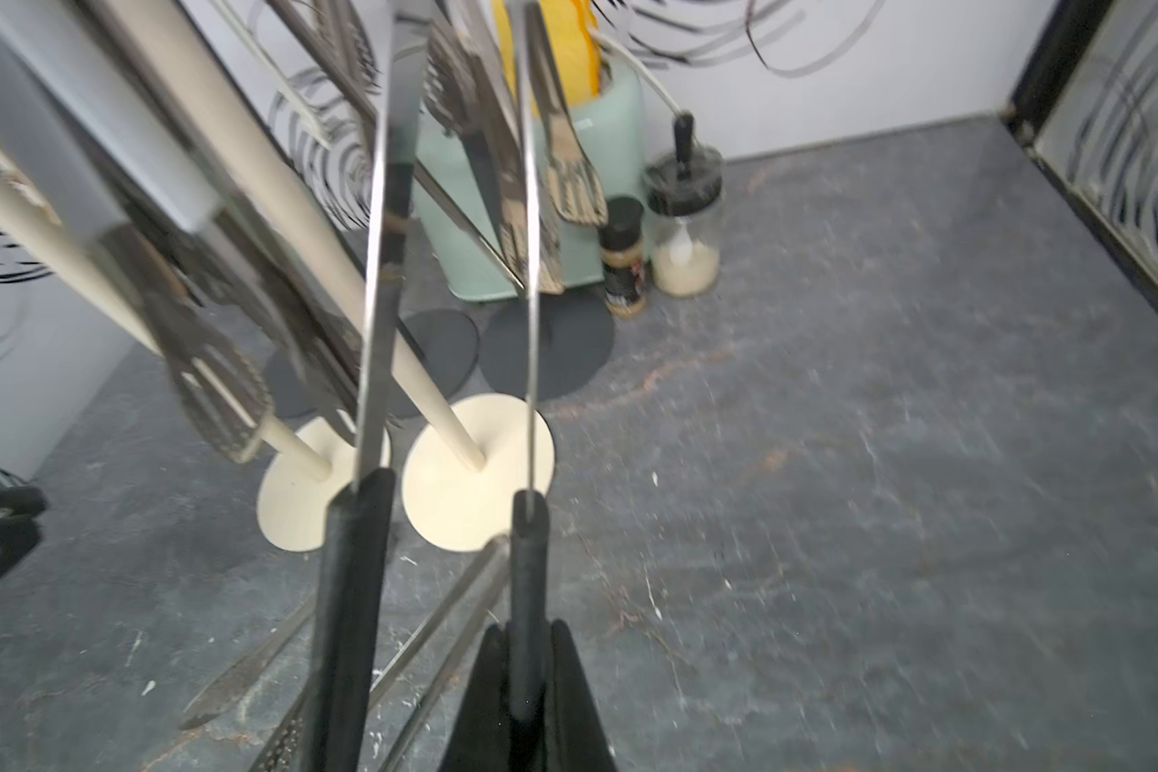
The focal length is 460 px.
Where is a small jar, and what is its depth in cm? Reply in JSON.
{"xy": [618, 234], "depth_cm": 37.8}
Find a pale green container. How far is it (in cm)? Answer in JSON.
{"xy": [610, 120], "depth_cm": 36.6}
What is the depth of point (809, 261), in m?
0.431
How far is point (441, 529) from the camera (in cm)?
37.7
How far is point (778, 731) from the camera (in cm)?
25.4
